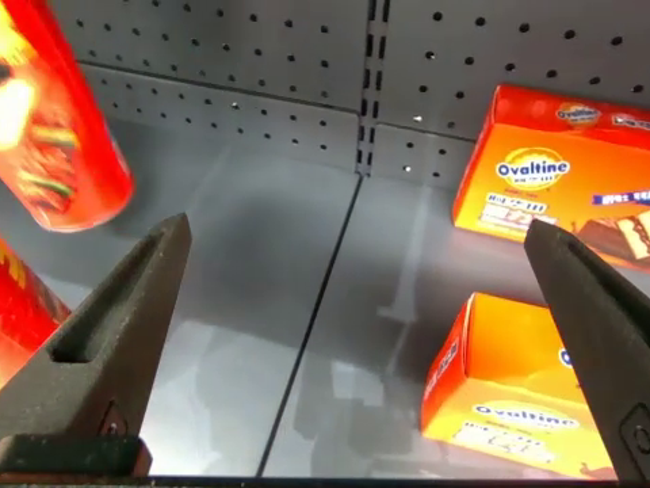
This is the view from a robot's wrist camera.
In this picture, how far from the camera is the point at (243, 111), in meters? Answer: I'd estimate 0.370 meters.
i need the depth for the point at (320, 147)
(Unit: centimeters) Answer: About 37.7 centimeters from the camera.
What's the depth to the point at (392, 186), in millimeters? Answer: Maybe 379 millimeters.
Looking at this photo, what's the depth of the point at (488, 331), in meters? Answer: It's about 0.185 meters away.
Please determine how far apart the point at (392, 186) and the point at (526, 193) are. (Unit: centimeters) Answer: Estimated: 11.1 centimeters.
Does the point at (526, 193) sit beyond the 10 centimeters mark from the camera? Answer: yes
